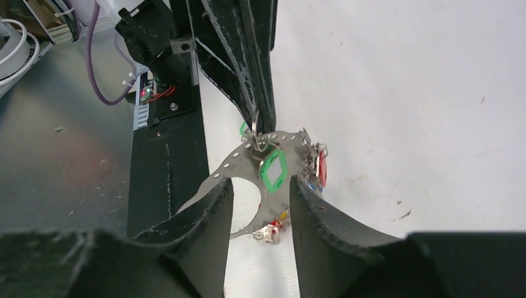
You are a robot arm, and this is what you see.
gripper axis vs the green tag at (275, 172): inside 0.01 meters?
No
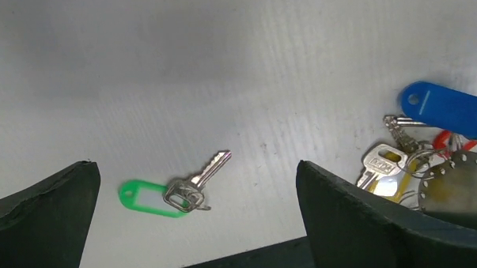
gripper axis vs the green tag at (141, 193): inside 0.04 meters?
No
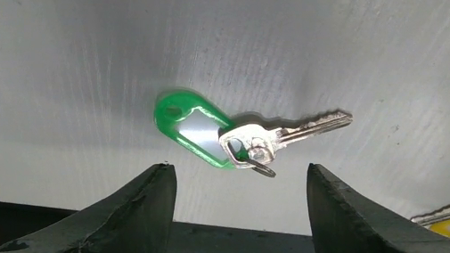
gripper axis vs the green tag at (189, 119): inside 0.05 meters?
Yes
